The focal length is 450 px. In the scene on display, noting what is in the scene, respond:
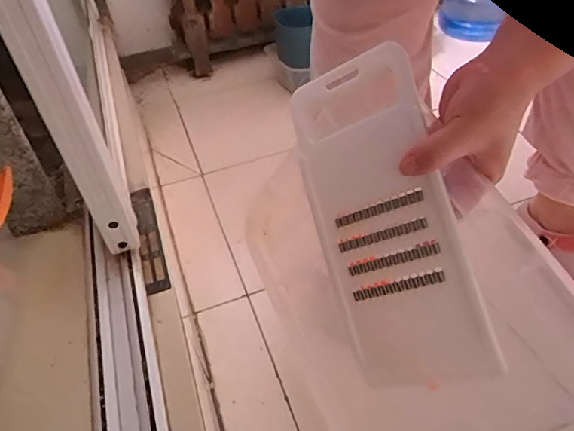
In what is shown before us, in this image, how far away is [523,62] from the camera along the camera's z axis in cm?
31.0

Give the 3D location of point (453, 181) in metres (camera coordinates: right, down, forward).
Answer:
(0.130, -0.027, 0.349)

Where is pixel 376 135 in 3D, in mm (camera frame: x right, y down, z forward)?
(70, -63, 353)

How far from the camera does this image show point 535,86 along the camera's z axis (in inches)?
12.29

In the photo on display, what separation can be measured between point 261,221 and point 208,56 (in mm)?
763

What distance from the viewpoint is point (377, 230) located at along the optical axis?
0.342 meters

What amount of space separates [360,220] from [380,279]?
0.048 m

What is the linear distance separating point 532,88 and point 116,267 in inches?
16.66

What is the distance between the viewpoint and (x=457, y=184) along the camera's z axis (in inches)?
13.70

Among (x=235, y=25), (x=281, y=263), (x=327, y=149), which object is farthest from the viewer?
(x=235, y=25)

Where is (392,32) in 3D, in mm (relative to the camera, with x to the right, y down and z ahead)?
(95, -166, 405)

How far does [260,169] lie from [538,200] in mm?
459

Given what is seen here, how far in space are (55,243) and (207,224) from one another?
266 mm

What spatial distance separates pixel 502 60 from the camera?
12.30 inches

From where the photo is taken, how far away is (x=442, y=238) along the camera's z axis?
0.318 metres

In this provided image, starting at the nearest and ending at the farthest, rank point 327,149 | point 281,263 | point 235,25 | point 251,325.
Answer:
point 327,149 < point 281,263 < point 251,325 < point 235,25

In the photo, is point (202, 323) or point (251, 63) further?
point (251, 63)

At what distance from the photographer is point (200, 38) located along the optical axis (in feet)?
3.490

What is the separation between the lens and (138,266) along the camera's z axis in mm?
485

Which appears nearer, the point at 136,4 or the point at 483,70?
the point at 483,70

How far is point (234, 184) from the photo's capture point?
0.820 metres

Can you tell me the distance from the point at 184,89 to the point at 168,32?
169 mm

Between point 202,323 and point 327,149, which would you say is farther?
point 202,323
